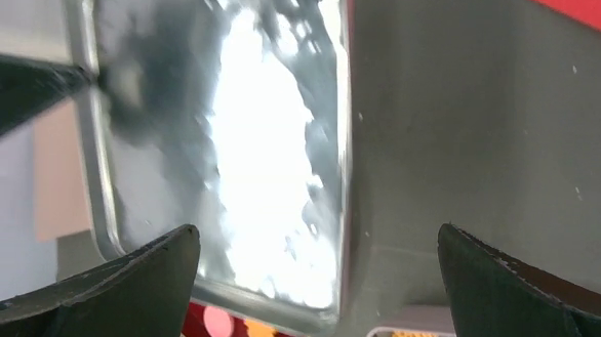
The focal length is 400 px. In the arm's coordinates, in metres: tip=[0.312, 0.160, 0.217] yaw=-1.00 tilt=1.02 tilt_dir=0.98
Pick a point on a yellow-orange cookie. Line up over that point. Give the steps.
Yellow-orange cookie: at (253, 331)
Spot straight below the gripper: (458, 209)
Gap right in the picture ≈ -0.211 m
Gap up in the picture ≈ -0.137 m
Picture right, in the arm's axes = (cos(yaw), sin(yaw)) = (cos(-1.00), sin(-1.00)) = (0.540, -0.841)
Picture up, in the arm's axes = (-sin(yaw), cos(yaw)) = (0.841, 0.540)
Move = gap right * picture right + gap up * picture up = -0.211 * (0.540, -0.841) + (-0.137) * (0.841, 0.540) = (-0.229, 0.103) m
Goal = tip + move = (0.312, 0.160) + (-0.229, 0.103) = (0.083, 0.263) m
Distance to move = sqrt((-0.229)^2 + 0.103^2) = 0.251 m
Lined up before the move (within 0.02 m)? 0.251 >= 0.02, so no
